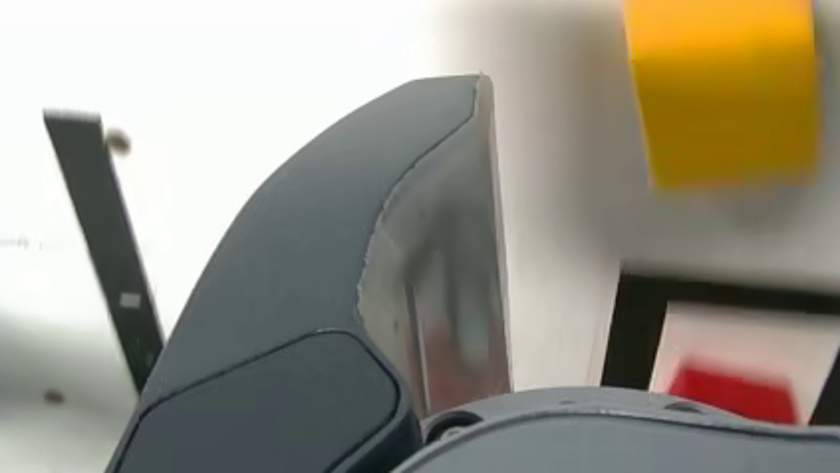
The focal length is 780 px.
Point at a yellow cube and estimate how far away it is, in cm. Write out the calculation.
Location: (719, 40)
Edges: (635, 88), (814, 63)
Size in pixels = sqrt((814 - 635)**2 + (88 - 63)**2) = 181 px
True size ~ 4.0 cm
Depth = focal length * true size / size in pixels = 780 * 4.0 / 181 = 17.2 cm
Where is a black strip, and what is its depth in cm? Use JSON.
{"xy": [76, 134], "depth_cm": 25.2}
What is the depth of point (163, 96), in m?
0.241
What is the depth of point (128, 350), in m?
0.309
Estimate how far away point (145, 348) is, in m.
0.307
